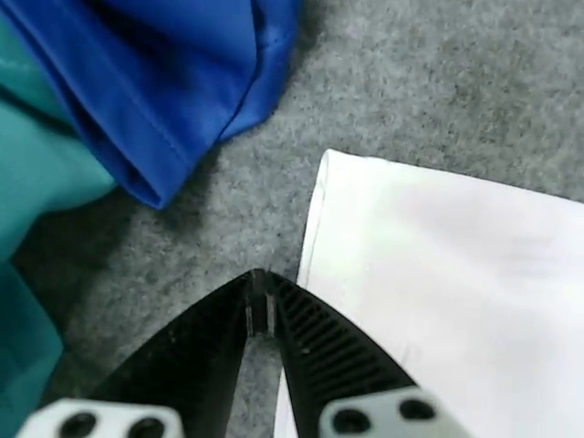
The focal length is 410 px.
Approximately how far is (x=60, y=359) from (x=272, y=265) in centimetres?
7.3

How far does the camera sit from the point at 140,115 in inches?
4.13

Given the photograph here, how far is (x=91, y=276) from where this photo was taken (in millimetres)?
131

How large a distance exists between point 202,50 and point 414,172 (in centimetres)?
7.5

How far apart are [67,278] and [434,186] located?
121 millimetres

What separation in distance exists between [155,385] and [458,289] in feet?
0.33

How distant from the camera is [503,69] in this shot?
13.8 cm

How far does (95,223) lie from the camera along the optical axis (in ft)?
0.43

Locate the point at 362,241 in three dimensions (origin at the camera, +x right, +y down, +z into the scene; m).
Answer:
(0.027, 0.009, 0.135)

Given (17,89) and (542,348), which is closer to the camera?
(17,89)

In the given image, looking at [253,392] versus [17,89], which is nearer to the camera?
[17,89]

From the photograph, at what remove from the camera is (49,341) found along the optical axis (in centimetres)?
12.5

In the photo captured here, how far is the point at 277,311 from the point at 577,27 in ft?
0.45

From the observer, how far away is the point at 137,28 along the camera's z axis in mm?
109

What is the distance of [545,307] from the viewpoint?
0.453ft

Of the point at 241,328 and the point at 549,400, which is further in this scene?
the point at 549,400

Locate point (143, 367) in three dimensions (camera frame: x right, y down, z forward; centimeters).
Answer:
(-2.8, 3.2, 8.6)

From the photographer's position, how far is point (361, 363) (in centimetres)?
8.8

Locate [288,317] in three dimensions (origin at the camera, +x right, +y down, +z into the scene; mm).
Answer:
(2, 26, 106)

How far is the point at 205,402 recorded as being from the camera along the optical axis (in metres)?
0.08

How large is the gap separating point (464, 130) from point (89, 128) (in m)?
0.11
